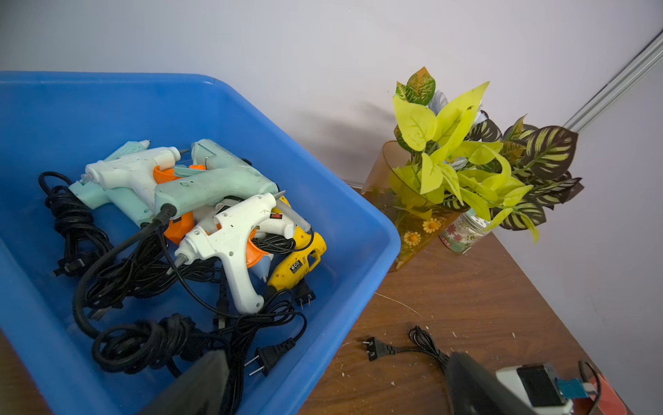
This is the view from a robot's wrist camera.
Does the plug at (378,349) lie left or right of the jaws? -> right
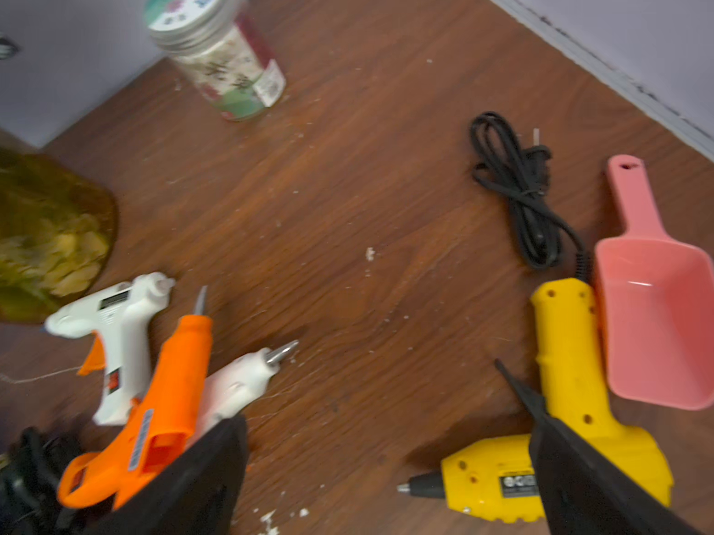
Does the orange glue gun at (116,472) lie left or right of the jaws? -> left
